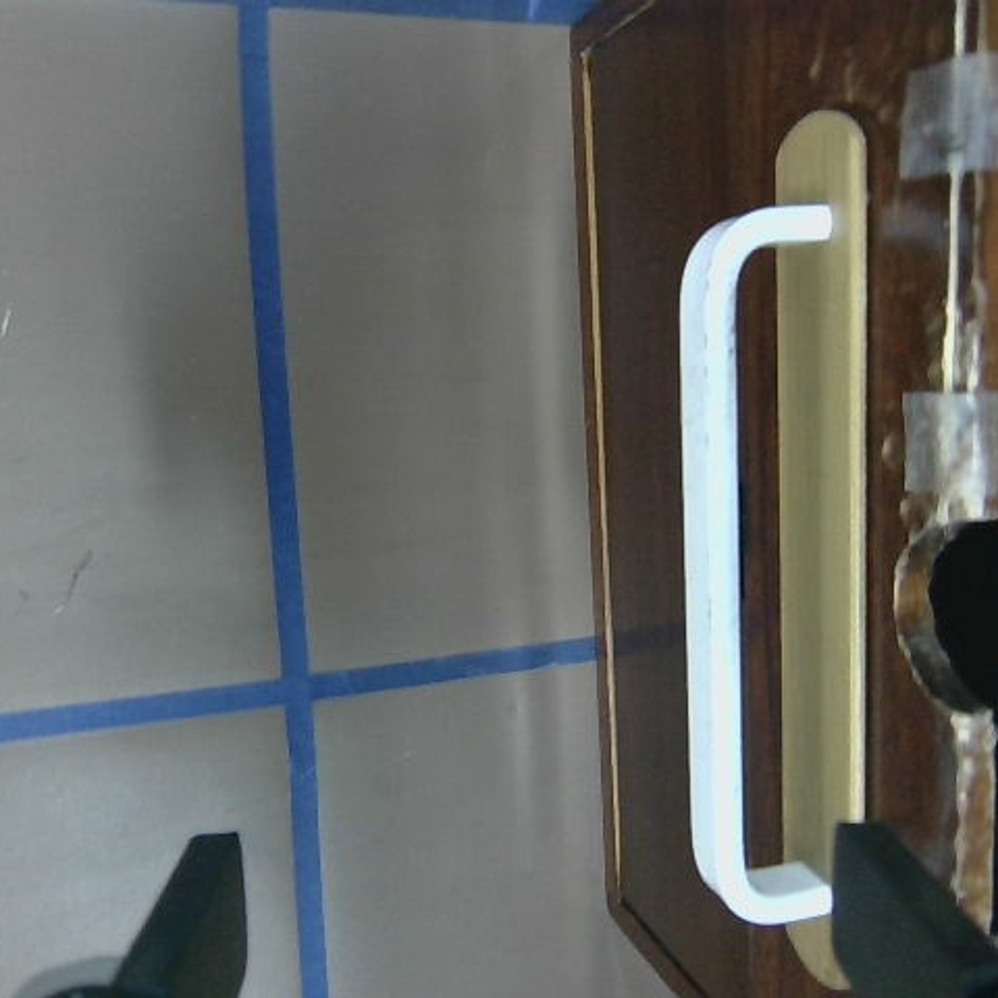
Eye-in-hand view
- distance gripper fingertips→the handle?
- approximately 4.0 inches
